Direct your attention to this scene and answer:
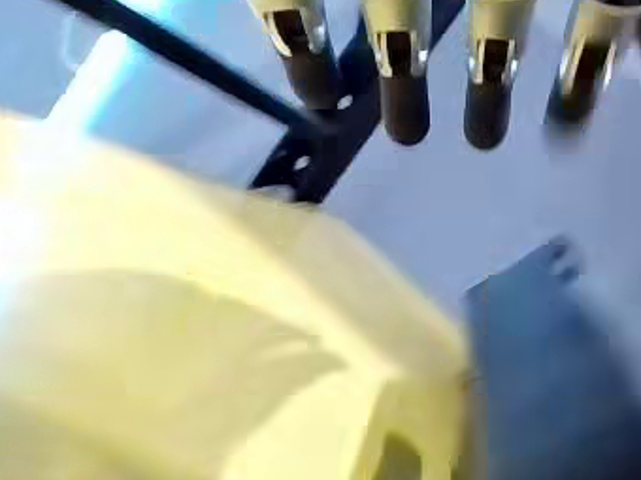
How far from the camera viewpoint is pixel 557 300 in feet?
0.349

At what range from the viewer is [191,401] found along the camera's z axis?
8.0 centimetres

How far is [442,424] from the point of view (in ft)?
0.338

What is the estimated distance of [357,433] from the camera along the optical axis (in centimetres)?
9.1

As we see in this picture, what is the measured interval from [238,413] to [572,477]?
46mm

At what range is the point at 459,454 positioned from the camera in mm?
95

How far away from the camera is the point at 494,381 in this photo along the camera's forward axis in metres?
0.083

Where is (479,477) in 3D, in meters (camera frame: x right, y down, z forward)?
(0.019, 0.028, 0.066)

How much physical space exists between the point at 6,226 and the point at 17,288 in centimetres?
1.7

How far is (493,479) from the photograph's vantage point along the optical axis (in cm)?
6.4

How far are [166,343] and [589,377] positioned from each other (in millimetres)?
58

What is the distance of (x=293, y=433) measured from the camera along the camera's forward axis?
8.5 cm

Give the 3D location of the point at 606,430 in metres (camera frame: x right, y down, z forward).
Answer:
(0.032, 0.021, 0.060)

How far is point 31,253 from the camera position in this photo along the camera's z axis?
92mm

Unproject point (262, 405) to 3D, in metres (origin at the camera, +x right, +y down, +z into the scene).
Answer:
(-0.008, 0.024, 0.088)

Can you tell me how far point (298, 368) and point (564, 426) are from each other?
0.048 m

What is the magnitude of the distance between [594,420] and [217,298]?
2.67 inches
